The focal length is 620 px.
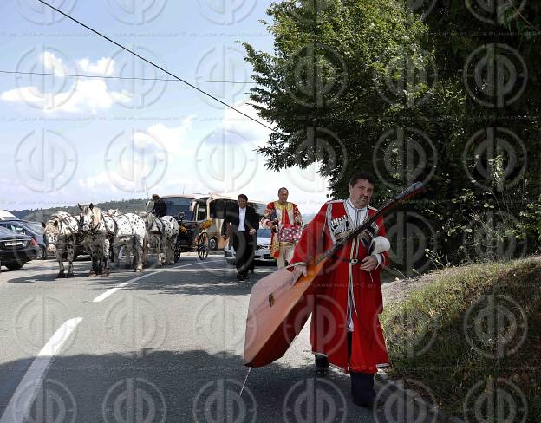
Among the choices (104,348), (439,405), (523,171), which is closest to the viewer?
(439,405)

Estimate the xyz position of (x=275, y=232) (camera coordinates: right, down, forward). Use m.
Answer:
(0.09, 0.40, 11.68)

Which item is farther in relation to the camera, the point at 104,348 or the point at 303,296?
the point at 104,348

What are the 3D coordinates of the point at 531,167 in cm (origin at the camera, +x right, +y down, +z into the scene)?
(365, -61, 871)

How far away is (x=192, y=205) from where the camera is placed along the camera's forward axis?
30.4 metres

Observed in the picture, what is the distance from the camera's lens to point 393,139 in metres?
13.7

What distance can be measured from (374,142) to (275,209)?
166 inches

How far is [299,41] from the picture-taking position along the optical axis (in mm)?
17453

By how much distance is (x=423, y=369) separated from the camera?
584cm

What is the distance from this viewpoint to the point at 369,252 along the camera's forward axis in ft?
17.6

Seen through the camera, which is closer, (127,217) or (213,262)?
(127,217)

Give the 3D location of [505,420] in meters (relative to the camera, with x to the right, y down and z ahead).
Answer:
(1.68, 1.49, 4.44)

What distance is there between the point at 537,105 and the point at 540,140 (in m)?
0.68

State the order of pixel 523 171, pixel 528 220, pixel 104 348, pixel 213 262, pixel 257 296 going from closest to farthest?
pixel 257 296
pixel 104 348
pixel 523 171
pixel 528 220
pixel 213 262

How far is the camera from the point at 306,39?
16328 mm

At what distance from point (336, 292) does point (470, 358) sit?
5.03 ft

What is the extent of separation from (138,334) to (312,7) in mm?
11602

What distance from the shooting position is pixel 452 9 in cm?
563

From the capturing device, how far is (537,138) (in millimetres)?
6785

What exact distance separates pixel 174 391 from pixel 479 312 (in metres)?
3.56

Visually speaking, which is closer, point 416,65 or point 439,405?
point 439,405

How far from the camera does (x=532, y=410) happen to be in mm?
4582

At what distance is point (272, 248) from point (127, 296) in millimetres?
2946
